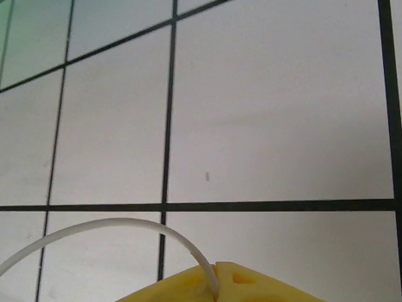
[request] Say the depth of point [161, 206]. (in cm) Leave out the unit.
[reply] 16.3
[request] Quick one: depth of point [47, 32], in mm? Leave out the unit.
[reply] 267
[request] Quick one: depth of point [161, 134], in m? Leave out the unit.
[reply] 0.173
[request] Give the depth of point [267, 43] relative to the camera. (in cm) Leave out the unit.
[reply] 14.7
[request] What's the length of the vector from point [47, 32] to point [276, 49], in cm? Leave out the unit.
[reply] 20.1
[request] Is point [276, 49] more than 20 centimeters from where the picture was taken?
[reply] nope
